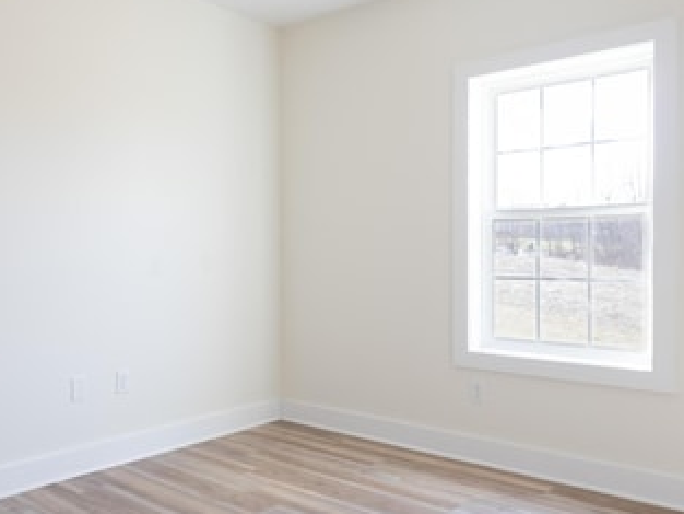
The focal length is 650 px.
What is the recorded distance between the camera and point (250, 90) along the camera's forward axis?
182 inches

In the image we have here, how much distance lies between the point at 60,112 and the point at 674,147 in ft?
10.2

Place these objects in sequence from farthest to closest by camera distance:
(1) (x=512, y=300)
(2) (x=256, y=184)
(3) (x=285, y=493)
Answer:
(2) (x=256, y=184), (1) (x=512, y=300), (3) (x=285, y=493)

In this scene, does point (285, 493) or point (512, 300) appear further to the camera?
point (512, 300)

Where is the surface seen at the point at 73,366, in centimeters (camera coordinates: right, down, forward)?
(-150, 61, 346)

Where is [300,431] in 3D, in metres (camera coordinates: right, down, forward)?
(-0.31, 1.21, 4.48)

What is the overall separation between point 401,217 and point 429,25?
1189 millimetres

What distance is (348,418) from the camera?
4455 millimetres

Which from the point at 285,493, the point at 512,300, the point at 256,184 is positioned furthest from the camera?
the point at 256,184

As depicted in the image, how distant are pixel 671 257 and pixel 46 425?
129 inches

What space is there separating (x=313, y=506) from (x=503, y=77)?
2.60 meters

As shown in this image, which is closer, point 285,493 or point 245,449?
point 285,493

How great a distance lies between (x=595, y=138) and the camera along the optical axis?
12.1 ft

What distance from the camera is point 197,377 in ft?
13.8

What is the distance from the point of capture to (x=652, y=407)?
133 inches

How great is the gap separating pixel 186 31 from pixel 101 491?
9.28 ft

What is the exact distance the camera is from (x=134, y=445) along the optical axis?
376 cm

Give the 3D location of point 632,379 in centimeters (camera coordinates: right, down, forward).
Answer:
(142, 61, 342)

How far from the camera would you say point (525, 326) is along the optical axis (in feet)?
12.8

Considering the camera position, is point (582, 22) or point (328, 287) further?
point (328, 287)

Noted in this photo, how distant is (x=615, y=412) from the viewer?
3486 millimetres

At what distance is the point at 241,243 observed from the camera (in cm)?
457

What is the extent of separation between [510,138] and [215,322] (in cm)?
220
